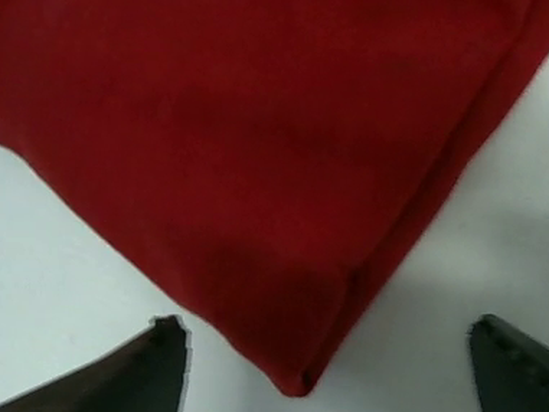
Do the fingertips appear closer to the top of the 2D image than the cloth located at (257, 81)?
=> no
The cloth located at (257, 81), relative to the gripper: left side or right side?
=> left
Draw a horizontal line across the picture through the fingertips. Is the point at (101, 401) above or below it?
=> below
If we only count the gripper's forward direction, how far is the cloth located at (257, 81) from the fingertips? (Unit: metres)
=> 0.069 metres
